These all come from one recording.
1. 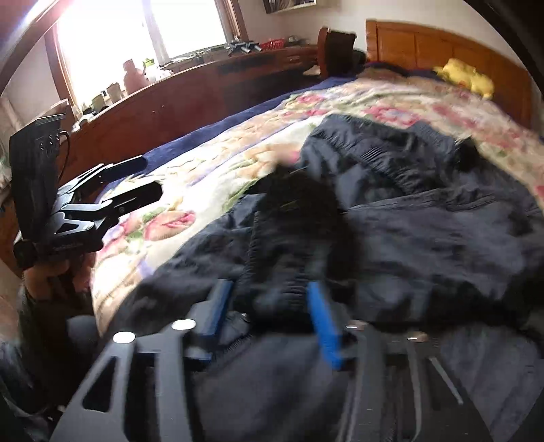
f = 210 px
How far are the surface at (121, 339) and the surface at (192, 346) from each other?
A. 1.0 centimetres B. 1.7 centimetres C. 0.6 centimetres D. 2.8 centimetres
D
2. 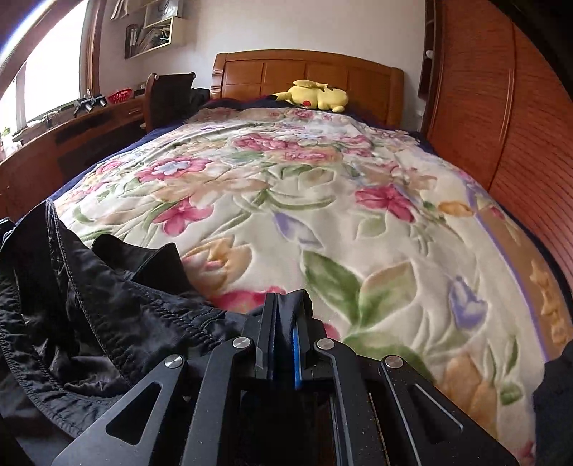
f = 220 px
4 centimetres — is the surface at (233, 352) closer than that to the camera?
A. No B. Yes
A
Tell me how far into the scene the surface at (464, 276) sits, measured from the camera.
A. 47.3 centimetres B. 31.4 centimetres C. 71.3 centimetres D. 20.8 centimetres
D
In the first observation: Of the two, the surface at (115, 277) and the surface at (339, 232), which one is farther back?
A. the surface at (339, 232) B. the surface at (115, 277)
B
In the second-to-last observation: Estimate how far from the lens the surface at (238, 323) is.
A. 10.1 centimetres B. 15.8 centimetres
B
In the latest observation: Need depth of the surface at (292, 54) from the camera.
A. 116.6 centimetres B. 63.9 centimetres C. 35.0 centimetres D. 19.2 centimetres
A
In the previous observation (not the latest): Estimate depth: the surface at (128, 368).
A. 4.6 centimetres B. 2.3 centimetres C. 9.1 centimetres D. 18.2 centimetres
A
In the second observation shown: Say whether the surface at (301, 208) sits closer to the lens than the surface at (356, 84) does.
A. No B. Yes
B
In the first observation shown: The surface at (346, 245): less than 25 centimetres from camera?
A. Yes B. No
A
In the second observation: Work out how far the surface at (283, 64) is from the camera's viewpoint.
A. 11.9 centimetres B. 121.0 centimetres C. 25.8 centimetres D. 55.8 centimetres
B
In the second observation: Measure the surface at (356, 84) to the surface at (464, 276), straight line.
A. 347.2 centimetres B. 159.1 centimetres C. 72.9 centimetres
B
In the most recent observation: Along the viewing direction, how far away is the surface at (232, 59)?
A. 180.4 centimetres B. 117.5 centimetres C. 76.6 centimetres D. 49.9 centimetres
B
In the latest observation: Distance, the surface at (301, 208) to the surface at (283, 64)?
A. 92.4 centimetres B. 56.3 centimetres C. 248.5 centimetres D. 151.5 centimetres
D
